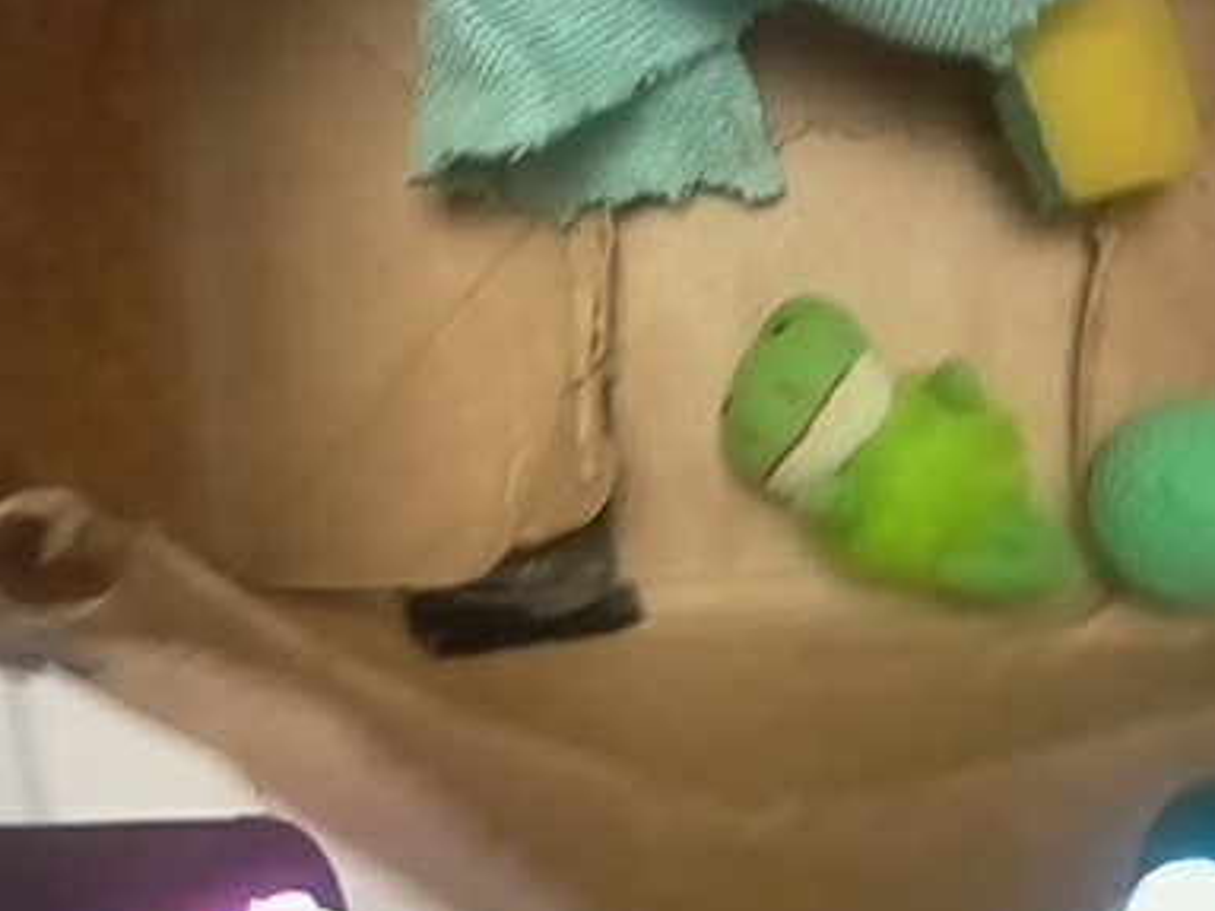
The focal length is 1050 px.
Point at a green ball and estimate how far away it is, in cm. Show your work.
Position in the image: (1203, 506)
Edge pixels: (1202, 398), (1202, 604)
Apparent size = 604 - 398 = 206 px
Real size ≈ 4.2 cm
Distance = focal length · real size / apparent size = 1050 · 4.2 / 206 = 21.4 cm
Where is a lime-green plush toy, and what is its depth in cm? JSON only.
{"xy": [905, 452], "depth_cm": 21.1}
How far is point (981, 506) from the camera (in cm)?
21.5
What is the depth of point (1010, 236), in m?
0.238
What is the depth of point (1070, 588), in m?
0.229
